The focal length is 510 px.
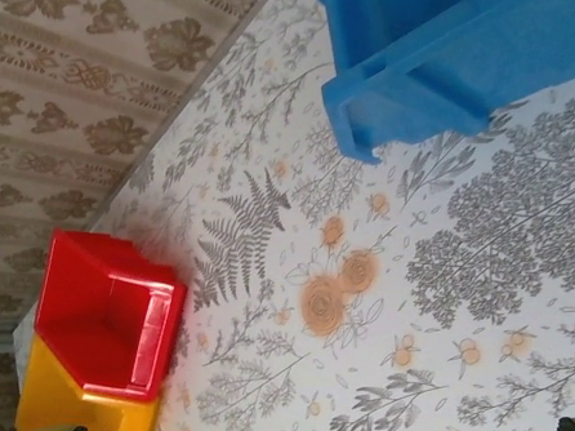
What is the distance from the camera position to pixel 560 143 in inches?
10.66

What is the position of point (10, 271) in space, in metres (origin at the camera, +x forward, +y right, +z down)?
(0.759, -0.408, 0.084)

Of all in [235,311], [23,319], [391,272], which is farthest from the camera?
[23,319]

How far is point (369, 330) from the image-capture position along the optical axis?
1.129 ft

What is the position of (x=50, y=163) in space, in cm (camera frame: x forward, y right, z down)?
(60.2, -27.3, -6.0)

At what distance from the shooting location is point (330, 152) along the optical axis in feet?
1.278

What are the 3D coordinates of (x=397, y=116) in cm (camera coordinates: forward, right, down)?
(28.2, 6.2, -5.5)

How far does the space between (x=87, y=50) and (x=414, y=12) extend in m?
0.310

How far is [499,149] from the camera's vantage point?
11.62 inches

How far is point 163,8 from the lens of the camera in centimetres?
48.1

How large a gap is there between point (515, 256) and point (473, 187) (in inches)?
1.94

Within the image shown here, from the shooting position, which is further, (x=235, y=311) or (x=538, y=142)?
(x=235, y=311)

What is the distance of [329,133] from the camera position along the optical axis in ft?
1.289

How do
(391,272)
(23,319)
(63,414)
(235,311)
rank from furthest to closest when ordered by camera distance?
(23,319), (63,414), (235,311), (391,272)

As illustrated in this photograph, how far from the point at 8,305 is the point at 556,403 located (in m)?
0.838

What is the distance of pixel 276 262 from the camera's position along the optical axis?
417 mm

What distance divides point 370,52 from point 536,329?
20.2cm

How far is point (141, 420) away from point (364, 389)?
0.249 metres

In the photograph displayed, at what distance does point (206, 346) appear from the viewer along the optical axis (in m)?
0.471

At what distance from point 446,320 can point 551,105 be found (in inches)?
5.46

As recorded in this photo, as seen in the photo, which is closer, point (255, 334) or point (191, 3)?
point (255, 334)

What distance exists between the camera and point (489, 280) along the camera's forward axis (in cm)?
28.9
